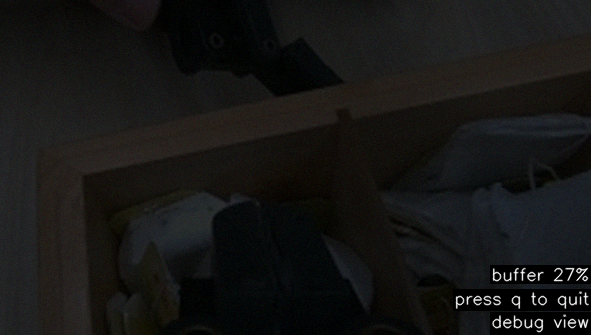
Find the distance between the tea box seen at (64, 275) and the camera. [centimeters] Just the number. 12.0
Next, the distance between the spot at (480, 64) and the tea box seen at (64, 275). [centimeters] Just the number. 11.7
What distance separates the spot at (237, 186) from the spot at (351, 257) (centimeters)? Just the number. 3.7
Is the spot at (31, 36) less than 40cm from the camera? yes
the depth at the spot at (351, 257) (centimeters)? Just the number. 14.2
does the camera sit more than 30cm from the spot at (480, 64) no
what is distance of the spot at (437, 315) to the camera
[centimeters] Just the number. 14.1
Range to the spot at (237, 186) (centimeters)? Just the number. 15.5
